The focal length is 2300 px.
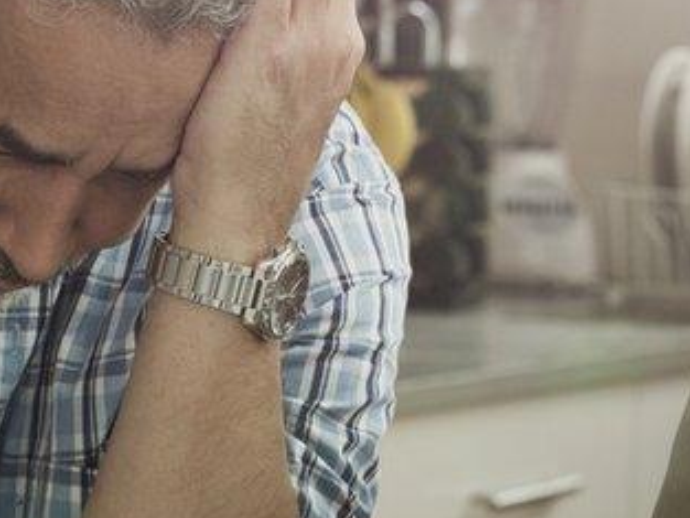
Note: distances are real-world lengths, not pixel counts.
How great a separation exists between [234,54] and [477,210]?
1.79 m

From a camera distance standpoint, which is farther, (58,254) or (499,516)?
(499,516)

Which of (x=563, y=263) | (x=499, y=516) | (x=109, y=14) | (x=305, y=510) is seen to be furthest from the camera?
(x=563, y=263)

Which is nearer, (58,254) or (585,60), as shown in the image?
(58,254)

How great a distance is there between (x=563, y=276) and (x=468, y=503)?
0.65 m

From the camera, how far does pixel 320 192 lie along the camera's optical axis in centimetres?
156

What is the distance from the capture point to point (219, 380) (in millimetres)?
1416

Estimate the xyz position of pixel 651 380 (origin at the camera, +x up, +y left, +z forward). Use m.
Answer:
(-0.15, -0.39, 2.88)

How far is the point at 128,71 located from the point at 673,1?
2195mm

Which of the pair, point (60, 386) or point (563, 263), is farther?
point (563, 263)

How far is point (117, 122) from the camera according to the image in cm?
129

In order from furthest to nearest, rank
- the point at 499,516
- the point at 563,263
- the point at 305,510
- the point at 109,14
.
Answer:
1. the point at 563,263
2. the point at 499,516
3. the point at 305,510
4. the point at 109,14

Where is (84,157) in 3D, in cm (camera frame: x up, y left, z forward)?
(6, 14, 129)

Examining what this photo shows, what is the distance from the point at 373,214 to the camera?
159cm

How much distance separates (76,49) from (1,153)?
0.31 feet

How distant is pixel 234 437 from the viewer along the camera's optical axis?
141 cm

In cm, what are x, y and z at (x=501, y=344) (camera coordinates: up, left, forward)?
(-11, -19, 281)

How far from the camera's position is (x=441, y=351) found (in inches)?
108

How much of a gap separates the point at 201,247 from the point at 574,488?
56.7 inches

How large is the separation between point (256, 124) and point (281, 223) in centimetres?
8

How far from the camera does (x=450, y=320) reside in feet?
9.84

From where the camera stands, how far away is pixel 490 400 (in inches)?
104

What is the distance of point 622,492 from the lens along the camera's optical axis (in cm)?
286
